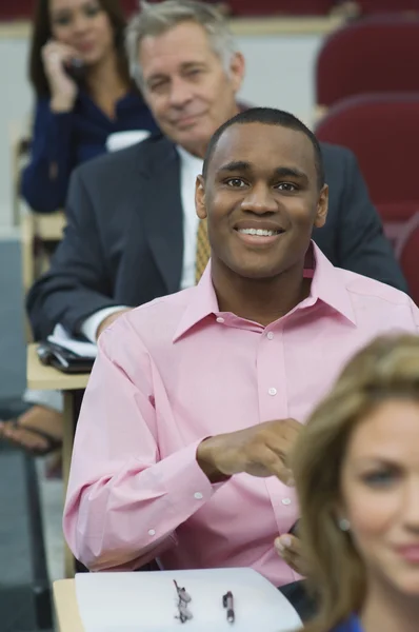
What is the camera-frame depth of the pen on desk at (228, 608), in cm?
244.3
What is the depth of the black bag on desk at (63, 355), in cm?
405.4
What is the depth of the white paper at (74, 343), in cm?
412.4
